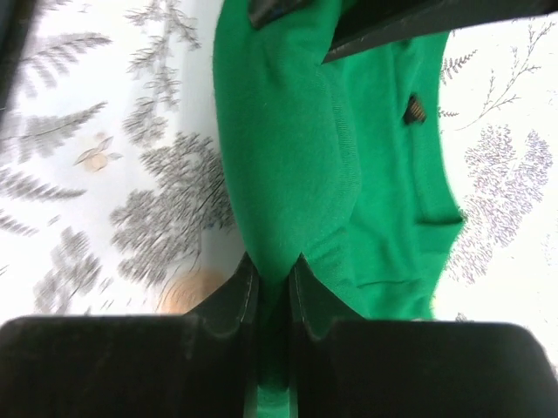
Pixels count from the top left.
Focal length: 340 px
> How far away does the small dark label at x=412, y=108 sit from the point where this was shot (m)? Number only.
0.206
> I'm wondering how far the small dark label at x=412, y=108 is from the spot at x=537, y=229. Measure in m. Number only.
0.160
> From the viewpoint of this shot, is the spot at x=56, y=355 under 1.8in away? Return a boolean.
True
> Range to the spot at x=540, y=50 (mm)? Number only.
242
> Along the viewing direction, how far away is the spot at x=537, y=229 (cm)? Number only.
27.0
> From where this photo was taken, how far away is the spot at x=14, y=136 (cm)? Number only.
15.0
